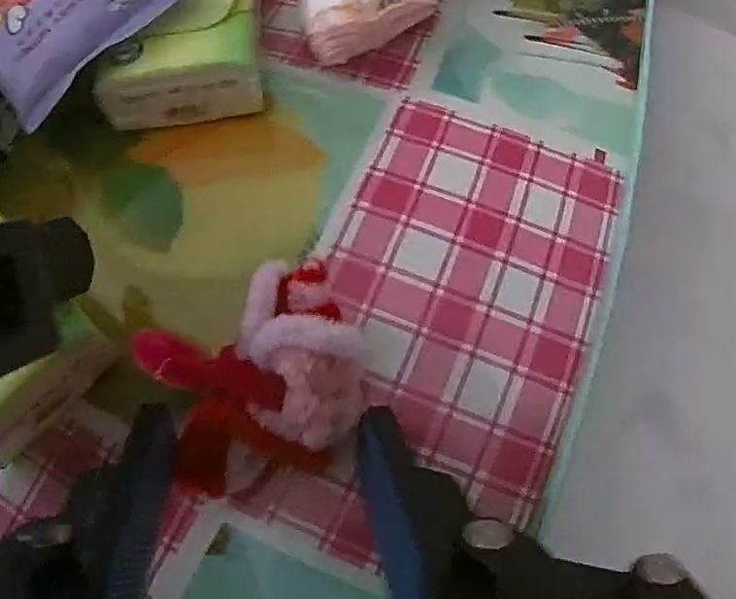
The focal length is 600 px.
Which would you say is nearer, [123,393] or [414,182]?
[123,393]

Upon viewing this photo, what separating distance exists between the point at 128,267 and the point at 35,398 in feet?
0.150

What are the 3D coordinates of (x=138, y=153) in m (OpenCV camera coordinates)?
(-0.069, -0.045, 0.168)

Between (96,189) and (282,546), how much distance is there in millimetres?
115

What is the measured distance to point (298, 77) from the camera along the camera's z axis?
0.587 ft

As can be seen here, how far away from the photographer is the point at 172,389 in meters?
0.142

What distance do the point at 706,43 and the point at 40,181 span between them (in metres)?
0.241

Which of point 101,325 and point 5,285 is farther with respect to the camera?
point 101,325

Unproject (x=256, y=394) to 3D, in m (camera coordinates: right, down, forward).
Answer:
(-0.021, 0.019, 0.114)

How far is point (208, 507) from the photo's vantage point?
0.432 feet

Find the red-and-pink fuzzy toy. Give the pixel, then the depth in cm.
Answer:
(277, 374), 11.5 cm

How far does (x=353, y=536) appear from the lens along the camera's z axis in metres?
0.129

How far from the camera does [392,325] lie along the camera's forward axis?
0.147m

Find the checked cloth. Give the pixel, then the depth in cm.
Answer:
(482,240), 15.6 cm

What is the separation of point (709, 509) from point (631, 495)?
24 millimetres

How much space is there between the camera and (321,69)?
7.10 inches

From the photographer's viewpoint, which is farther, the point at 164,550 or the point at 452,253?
the point at 452,253

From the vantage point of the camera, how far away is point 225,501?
5.20 inches

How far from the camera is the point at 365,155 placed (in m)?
0.166
